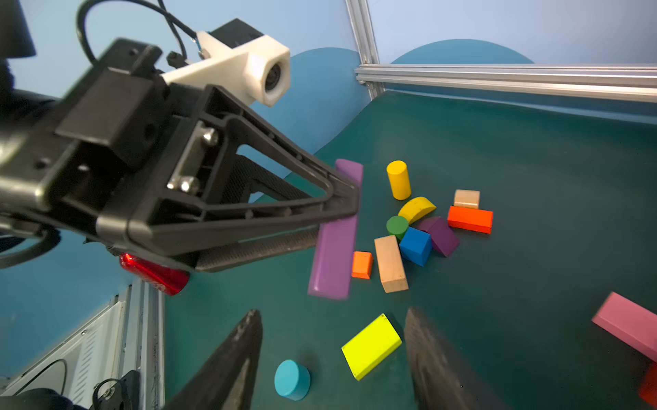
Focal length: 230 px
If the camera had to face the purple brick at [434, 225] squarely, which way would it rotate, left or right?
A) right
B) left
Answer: A) right
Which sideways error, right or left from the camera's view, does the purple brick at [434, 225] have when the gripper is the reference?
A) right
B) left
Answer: A) right
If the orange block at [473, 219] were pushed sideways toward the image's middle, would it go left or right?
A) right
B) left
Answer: B) left
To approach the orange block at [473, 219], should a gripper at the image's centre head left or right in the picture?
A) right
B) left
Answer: A) right
